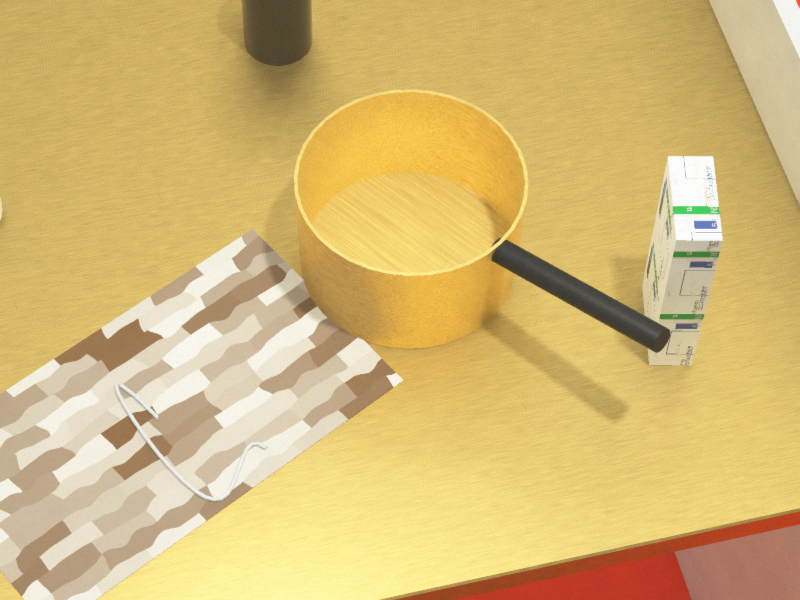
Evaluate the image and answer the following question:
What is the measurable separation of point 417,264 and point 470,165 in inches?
4.10

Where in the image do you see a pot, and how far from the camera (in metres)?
(425, 216), 1.904 metres

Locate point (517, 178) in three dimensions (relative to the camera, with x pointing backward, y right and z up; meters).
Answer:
(-1.824, 0.102, 0.106)

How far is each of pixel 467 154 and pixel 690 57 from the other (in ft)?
0.915

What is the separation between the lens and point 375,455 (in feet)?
5.800

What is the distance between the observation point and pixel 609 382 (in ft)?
5.949

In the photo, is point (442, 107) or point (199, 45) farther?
point (199, 45)

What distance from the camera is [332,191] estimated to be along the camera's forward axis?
1.906 m

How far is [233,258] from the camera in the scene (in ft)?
6.163

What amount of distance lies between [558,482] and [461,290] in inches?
7.10

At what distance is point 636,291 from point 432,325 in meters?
0.197

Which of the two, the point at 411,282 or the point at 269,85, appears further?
the point at 269,85

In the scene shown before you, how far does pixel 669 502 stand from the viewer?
1748 mm

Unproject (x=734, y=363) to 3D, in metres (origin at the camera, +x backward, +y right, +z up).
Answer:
(-1.827, 0.291, -0.055)

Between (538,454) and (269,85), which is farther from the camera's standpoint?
(269,85)

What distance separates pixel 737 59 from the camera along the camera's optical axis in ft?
6.616

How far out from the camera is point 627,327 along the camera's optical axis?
1.681 meters

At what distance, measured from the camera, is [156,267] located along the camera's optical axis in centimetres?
187.3
